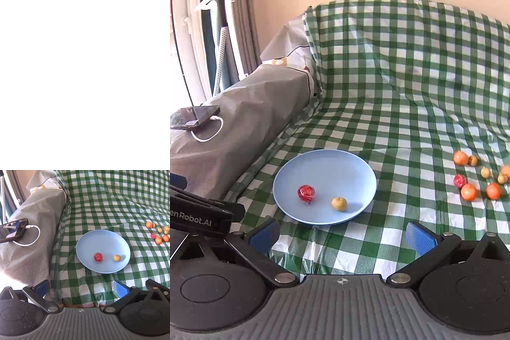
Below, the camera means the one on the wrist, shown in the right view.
How far away from the viewer does point <352, 53> sit?
1) 0.619 meters 2) 0.287 meters 3) 0.133 meters
1
What's the camera's distance to point <183, 161>?
1) 0.540 meters 2) 1.127 meters 3) 0.259 meters 4) 2.352 meters
3
How far back from the lens is the light blue plate @ <329, 167>?
1) 2.943 meters 2) 0.808 meters 3) 1.542 meters 4) 0.423 meters
4
From the camera's viewpoint, is the phone @ <192, 117> closer in than the backrest @ <423, 65>?
1) No 2) Yes
2
Which sits in front relative to the camera, point <460, 135> or the grey-covered armrest @ <240, 126>?
1) the grey-covered armrest @ <240, 126> 2) point <460, 135>
1
camera to the small yellow fruit @ <339, 204> distance pls
1) 0.173 meters 2) 0.328 meters 3) 1.178 meters 4) 0.622 meters
2
farther from camera: point <309, 97> than the red fruit @ <306, 193>?
1) No 2) Yes
2
